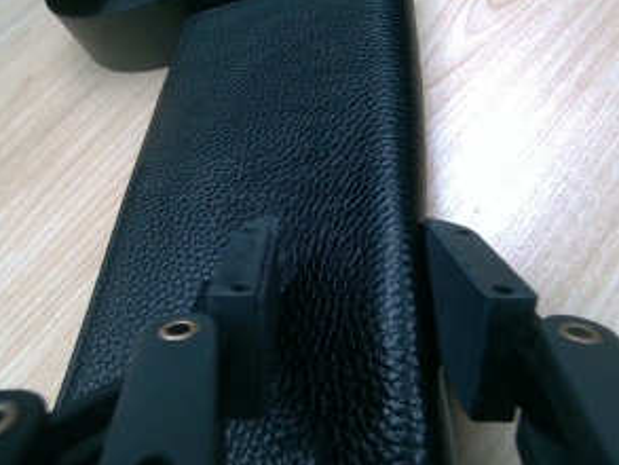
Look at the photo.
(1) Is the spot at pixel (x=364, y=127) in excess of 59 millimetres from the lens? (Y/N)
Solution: Y.
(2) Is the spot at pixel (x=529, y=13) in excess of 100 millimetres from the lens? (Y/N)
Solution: Y.
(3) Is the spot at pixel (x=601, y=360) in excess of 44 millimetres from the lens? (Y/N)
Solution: Y.
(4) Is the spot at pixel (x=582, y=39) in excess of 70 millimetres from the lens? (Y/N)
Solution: Y.
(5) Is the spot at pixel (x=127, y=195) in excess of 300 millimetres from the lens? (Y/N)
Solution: N.
